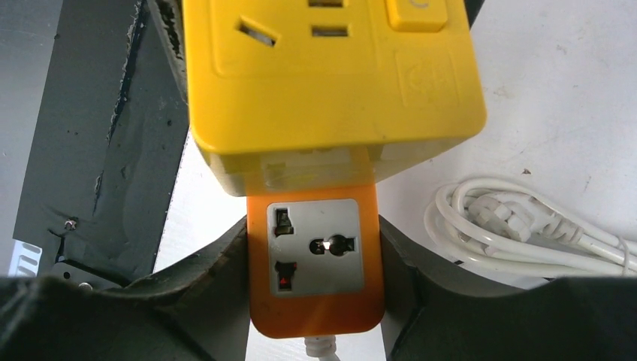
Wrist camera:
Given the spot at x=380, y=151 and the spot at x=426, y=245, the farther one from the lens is the spot at x=426, y=245.
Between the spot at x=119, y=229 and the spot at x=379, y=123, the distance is twenty-six centimetres.
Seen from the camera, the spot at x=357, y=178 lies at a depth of ten centimetres.
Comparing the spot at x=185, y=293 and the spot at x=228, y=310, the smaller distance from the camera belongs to the spot at x=185, y=293.
